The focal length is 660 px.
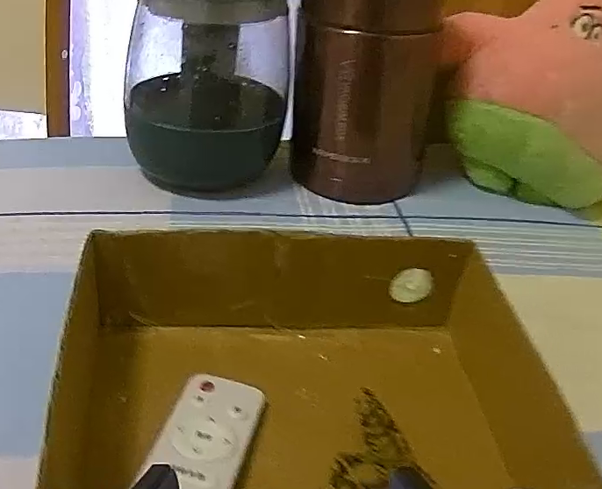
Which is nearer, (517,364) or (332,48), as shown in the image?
(517,364)

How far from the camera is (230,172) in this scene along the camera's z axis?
1.595 feet

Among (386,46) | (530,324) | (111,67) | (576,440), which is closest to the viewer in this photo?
(576,440)

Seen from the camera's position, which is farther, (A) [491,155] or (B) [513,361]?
(A) [491,155]

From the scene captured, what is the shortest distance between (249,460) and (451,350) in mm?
142

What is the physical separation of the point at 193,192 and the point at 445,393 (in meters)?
0.25

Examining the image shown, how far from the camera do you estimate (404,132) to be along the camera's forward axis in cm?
49.2

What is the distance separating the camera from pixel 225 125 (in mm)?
468

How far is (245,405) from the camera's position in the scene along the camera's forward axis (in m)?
0.31

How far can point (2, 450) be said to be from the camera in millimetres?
278

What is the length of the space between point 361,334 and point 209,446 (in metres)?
0.13

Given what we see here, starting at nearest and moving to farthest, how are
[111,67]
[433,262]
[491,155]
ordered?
[433,262]
[491,155]
[111,67]

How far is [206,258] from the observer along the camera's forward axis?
34.3 cm

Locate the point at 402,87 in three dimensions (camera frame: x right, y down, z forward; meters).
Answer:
(0.074, -0.117, 0.471)

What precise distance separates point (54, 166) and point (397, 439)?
1.171 feet

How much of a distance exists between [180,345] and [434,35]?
0.962 feet

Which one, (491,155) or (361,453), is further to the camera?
(491,155)

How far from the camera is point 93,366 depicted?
30.9 cm

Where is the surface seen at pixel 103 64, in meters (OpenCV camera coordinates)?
(-0.419, -0.394, 1.328)

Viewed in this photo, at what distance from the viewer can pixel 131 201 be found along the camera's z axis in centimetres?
47.5

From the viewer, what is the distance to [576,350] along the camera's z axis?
0.38 metres

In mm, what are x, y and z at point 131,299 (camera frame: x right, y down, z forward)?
(-92, 29, 345)

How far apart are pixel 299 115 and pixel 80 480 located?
0.33 m
